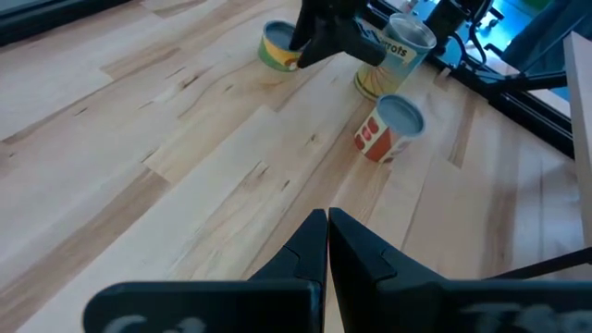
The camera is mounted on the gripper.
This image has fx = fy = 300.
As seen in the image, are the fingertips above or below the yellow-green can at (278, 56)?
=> The fingertips appear below the yellow-green can at (278, 56) in the image.
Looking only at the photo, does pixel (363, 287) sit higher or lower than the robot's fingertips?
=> In the photo, pixel (363, 287) appears lower than the robot's fingertips.
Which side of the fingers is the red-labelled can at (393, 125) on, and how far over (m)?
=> Maybe 0.094 metres to the right.
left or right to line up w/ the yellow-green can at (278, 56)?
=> Left.
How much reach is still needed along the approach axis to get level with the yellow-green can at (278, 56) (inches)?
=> 12.7 inches from the fingertips.
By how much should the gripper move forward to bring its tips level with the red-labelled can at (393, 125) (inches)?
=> Something like 9.1 inches.
